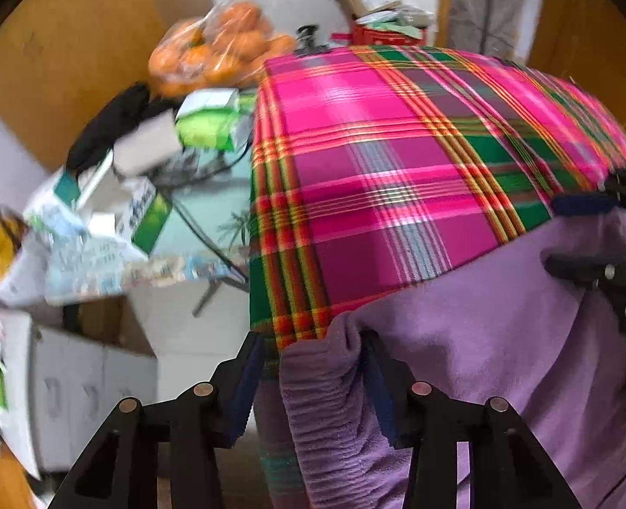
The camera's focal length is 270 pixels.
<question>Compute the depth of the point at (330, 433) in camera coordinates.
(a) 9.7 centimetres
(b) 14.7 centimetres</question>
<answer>(a)</answer>
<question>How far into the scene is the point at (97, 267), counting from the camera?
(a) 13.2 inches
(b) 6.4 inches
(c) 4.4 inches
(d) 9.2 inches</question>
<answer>(a)</answer>
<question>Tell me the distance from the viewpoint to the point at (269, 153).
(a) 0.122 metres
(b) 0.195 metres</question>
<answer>(b)</answer>
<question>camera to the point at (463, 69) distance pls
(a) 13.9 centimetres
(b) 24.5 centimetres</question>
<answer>(b)</answer>
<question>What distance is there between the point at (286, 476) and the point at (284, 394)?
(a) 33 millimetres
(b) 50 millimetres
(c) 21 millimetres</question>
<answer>(b)</answer>
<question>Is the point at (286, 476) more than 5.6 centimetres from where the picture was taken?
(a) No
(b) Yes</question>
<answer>(b)</answer>
